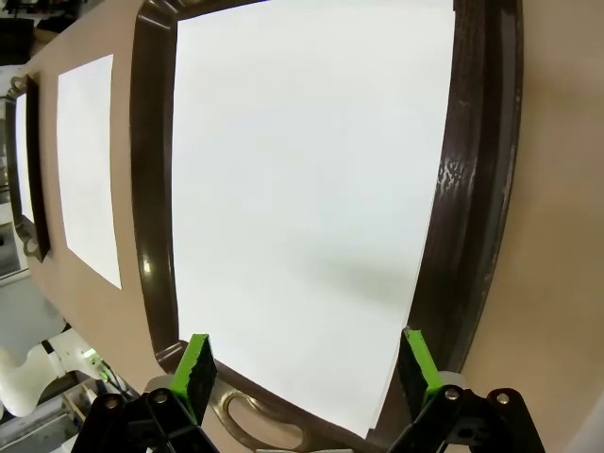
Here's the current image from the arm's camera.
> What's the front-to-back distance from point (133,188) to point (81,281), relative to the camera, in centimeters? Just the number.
22.3
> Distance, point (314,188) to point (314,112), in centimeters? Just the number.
4.6
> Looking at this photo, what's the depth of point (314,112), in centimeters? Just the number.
19.2
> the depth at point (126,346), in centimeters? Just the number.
45.5
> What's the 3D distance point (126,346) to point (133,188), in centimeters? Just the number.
30.0
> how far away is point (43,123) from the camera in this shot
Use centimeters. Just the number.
47.0
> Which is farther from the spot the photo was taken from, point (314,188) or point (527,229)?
point (314,188)
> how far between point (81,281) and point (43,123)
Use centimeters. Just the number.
30.2
